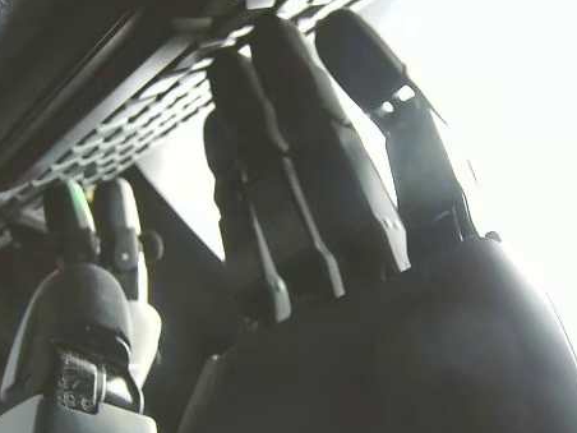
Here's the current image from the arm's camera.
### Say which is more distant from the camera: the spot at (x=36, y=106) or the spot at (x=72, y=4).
the spot at (x=36, y=106)

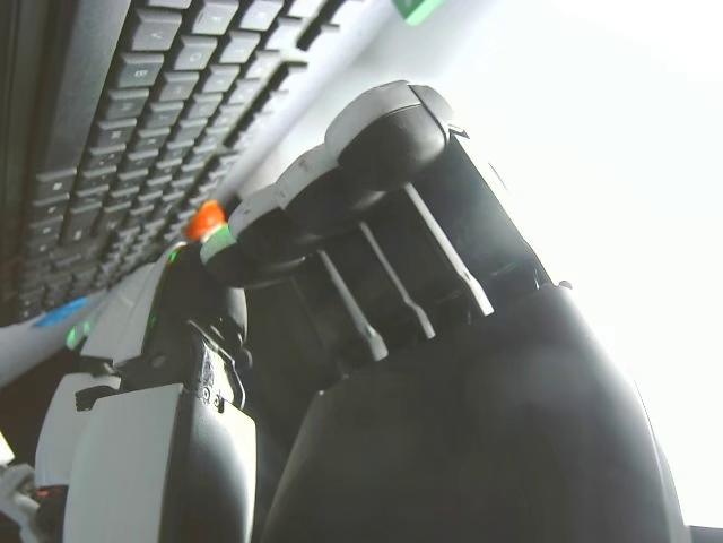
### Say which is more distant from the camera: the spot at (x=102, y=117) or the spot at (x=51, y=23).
the spot at (x=102, y=117)

